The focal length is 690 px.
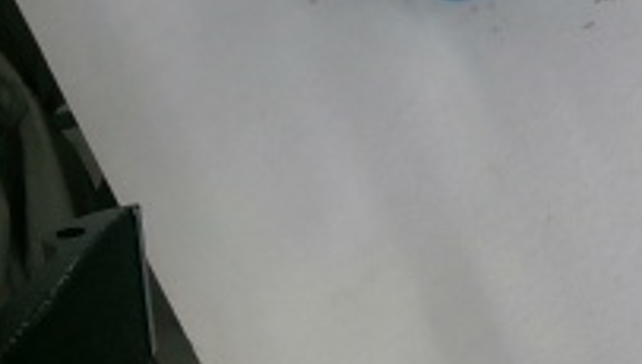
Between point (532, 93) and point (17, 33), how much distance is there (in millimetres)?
271

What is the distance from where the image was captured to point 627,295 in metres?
0.30

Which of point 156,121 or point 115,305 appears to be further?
point 156,121

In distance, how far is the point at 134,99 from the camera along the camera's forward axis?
0.32 m

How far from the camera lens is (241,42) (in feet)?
1.04

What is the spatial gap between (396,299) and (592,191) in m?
0.10

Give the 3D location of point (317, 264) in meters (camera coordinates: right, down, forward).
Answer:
(-0.001, 0.037, 0.310)

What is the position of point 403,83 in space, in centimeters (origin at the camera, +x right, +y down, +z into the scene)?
(3.7, -4.4, 31.0)

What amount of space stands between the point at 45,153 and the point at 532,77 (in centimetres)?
24.0

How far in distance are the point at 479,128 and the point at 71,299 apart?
251 millimetres

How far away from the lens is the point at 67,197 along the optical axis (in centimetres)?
34.8

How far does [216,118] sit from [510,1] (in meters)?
0.14

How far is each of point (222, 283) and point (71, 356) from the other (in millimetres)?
234

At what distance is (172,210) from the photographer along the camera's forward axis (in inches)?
12.40

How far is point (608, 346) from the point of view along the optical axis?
300 millimetres

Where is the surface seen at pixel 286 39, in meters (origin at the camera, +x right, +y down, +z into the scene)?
(-0.015, -0.064, 0.315)

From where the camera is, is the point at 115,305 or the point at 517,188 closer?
the point at 115,305

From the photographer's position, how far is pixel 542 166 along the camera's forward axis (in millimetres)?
305

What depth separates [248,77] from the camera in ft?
1.03

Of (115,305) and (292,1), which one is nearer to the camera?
(115,305)

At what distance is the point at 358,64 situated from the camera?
0.31 meters
